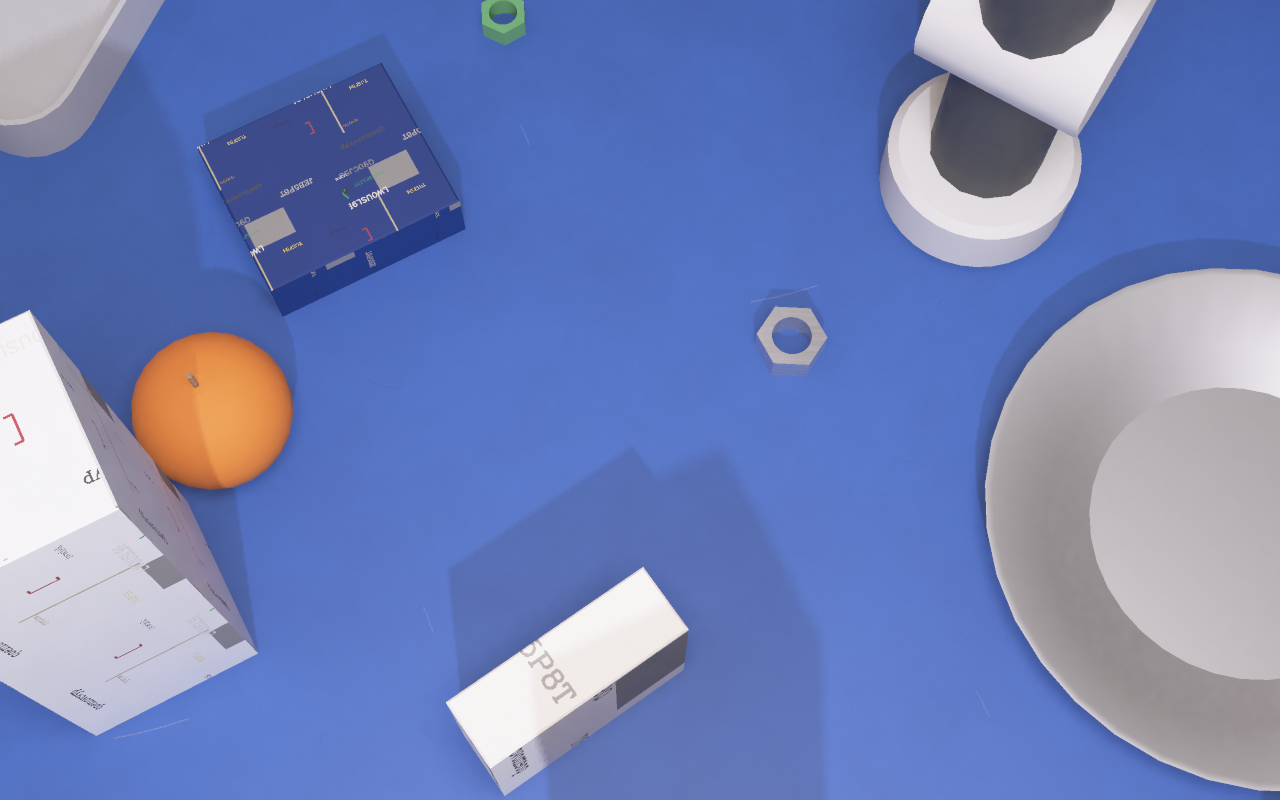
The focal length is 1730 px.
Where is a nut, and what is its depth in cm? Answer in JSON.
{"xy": [795, 323], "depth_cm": 73.4}
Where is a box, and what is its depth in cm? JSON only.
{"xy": [333, 188], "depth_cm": 73.2}
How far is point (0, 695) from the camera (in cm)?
68.6
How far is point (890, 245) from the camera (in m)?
0.755
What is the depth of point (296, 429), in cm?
72.5
